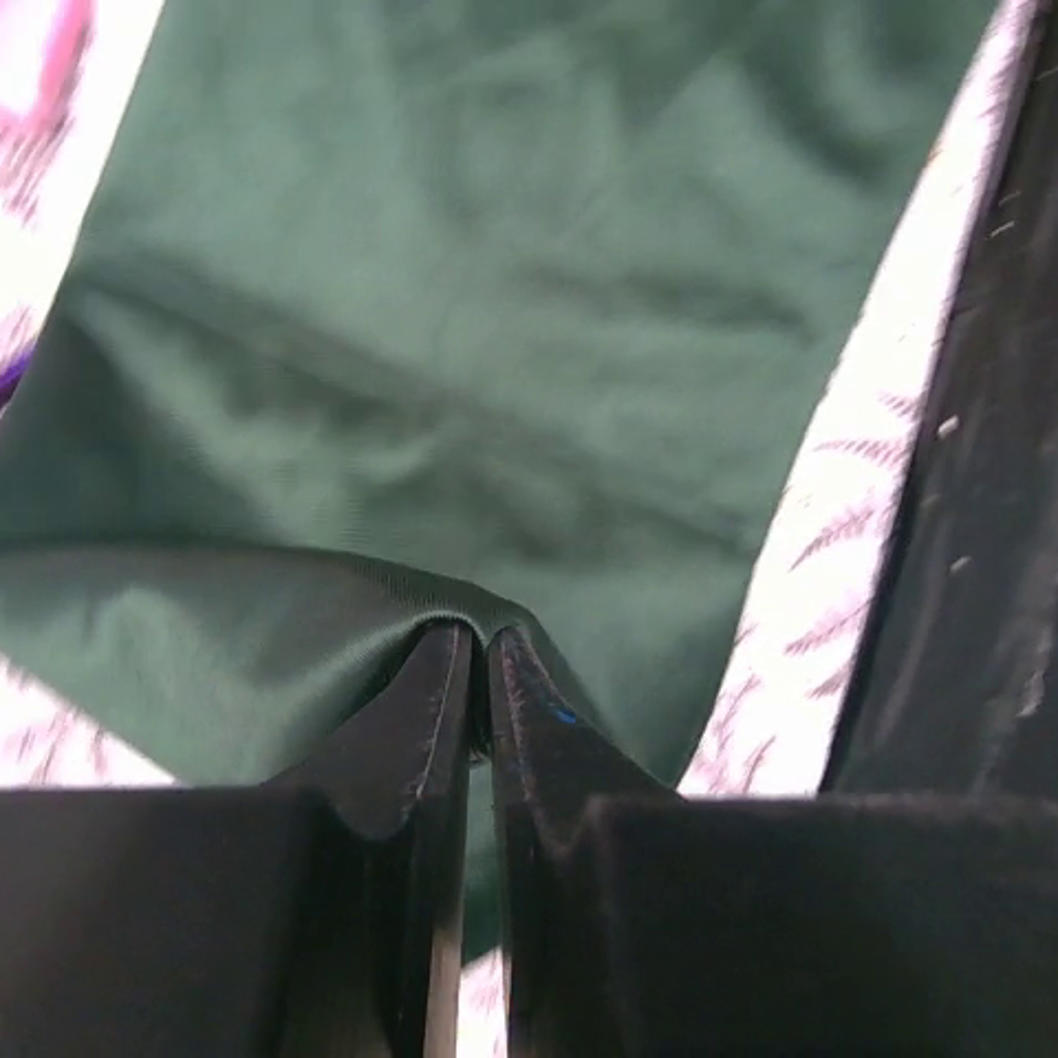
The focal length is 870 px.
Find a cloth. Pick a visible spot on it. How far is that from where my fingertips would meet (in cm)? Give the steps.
Where the fingertips would meet: at (479, 641), depth ~ 14.9 cm
Cloth: at (452, 314), depth ~ 27.5 cm
Ahead = object depth - fingertip depth = 27.5 - 14.9 = 12.6 cm
Right of the fingertips ~ -0.9 cm
Down from the fingertips ~ -8.9 cm
Distance = sqrt(ahead**2 + right**2 + down**2) = sqrt(12.6**2 + (-0.9)**2 + (-8.9)**2) = 15.5 cm
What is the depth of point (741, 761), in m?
0.31
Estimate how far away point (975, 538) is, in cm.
31.6
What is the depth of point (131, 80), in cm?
25.5
